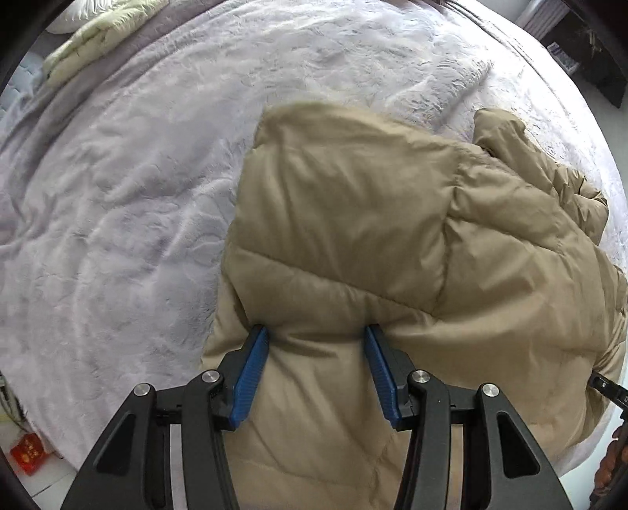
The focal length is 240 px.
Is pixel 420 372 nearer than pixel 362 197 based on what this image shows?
Yes

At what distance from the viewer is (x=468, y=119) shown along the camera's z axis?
0.176 metres

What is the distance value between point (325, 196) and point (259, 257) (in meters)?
0.041

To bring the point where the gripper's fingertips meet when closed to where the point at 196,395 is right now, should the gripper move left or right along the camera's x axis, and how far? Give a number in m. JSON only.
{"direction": "left", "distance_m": 0.038}

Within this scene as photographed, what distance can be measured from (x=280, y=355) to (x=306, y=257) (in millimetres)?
49

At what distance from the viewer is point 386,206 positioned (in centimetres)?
10.0

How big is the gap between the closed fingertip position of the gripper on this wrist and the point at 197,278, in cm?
10.2

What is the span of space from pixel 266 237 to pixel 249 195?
0.023m

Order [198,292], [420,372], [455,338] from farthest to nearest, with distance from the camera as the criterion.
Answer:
[198,292]
[455,338]
[420,372]

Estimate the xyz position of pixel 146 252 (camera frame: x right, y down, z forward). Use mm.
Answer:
(-146, -11, 170)

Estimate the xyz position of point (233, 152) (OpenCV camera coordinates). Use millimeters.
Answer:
(-66, -90, 169)

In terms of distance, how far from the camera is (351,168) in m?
0.102

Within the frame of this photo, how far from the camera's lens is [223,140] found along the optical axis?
165mm

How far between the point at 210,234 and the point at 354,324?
0.131m

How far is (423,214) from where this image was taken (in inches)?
3.90

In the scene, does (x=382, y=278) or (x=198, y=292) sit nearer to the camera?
(x=382, y=278)

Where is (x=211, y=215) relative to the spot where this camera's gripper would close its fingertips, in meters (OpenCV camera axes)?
(-0.083, -0.074, 0.047)

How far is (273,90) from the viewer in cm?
17.6

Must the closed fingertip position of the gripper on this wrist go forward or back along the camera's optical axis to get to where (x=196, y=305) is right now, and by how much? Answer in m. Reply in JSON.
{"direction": "forward", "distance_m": 0.036}

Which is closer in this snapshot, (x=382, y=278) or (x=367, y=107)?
(x=382, y=278)

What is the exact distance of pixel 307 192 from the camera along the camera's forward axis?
10.4cm

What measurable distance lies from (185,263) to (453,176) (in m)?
0.190

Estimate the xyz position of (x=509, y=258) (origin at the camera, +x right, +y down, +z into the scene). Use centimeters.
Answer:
(9.4, -0.3, 9.0)

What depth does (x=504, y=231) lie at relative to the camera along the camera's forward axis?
0.311 feet

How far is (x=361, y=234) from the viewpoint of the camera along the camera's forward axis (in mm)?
102

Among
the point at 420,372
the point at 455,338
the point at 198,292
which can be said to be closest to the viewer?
the point at 420,372

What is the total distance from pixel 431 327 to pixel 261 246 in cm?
8.8
